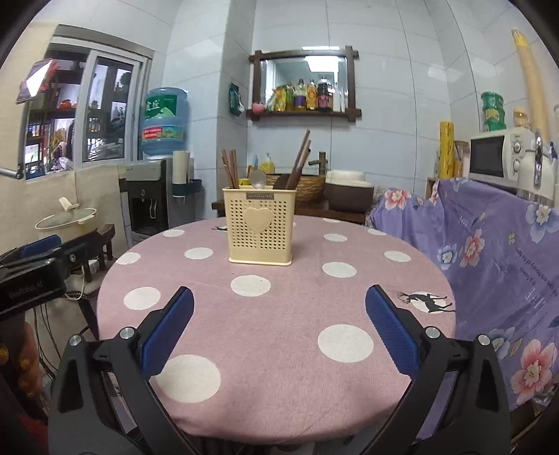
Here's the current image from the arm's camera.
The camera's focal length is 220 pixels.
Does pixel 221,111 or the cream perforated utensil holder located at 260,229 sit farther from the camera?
Pixel 221,111 is further away.
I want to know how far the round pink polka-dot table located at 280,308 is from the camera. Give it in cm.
It's roughly 30.6 cm from the lens.
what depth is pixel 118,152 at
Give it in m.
That's 0.982 m.
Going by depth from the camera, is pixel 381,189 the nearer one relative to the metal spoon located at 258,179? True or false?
False.
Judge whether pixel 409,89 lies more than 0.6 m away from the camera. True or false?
True.
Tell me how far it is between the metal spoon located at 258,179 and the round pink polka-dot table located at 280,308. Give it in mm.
It's about 257 mm.
